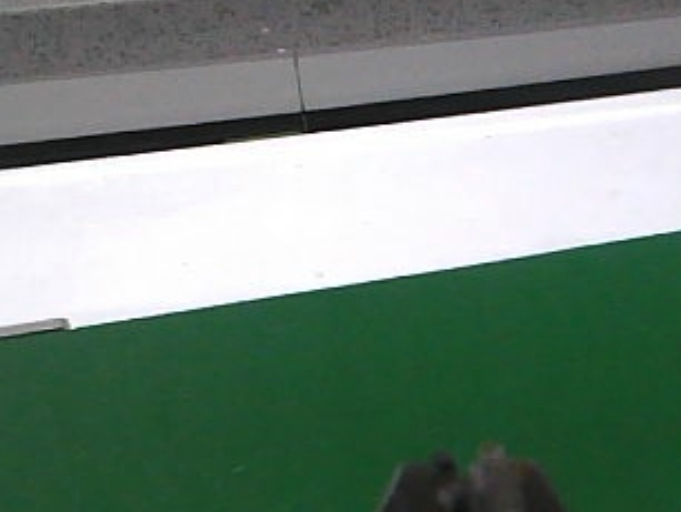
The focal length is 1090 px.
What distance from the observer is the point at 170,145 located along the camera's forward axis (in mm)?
636

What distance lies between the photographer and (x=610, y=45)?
2.005ft

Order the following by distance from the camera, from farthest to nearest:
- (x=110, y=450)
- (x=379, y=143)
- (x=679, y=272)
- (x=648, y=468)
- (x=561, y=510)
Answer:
(x=379, y=143), (x=679, y=272), (x=110, y=450), (x=648, y=468), (x=561, y=510)

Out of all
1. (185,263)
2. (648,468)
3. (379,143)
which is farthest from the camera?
(379,143)

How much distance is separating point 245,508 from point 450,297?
0.119 m

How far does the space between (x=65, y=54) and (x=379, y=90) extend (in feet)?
0.545

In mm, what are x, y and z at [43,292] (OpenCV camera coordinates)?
(-144, 18, 558)

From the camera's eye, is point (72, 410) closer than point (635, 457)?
No

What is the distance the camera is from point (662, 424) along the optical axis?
0.376 m

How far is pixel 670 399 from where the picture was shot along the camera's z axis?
1.257 feet

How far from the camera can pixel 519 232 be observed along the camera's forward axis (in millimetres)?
554

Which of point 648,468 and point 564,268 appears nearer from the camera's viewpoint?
point 648,468

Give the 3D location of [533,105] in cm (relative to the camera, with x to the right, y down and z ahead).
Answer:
(11.2, -8.8, 62.8)

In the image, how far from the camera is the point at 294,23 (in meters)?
0.578

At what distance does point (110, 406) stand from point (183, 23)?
0.237m

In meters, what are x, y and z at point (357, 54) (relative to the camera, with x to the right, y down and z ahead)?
(0.010, -0.110, 0.602)

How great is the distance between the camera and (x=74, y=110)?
2.034 ft

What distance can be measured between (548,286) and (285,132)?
0.250 m

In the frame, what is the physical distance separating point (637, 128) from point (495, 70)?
0.087 m

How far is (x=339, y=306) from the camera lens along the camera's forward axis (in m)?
0.436

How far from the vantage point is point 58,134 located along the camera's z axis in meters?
0.631

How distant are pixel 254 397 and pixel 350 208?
0.193 metres

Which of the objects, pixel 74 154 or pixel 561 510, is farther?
pixel 74 154
